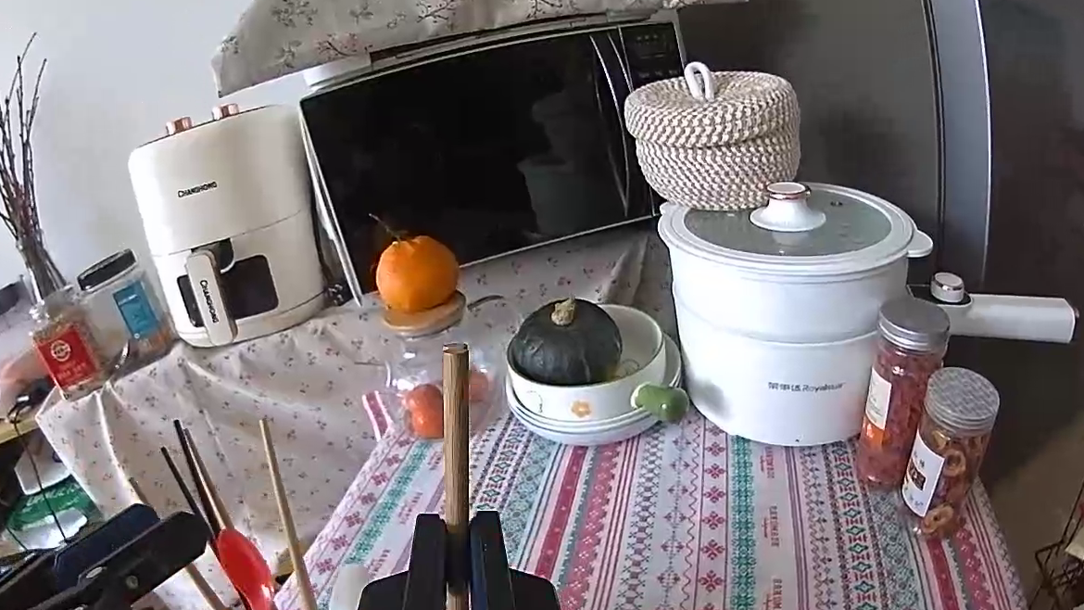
Input: Looking at a transparency of this image from the side where it reads correctly, is the white pot at (783, 286) to the right or left? Format: JSON
Output: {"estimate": "right"}
Input: If the white pot at (783, 286) were pushed to the right in the image, would it end up nearer the photo's centre? Format: JSON
Output: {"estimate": "no"}
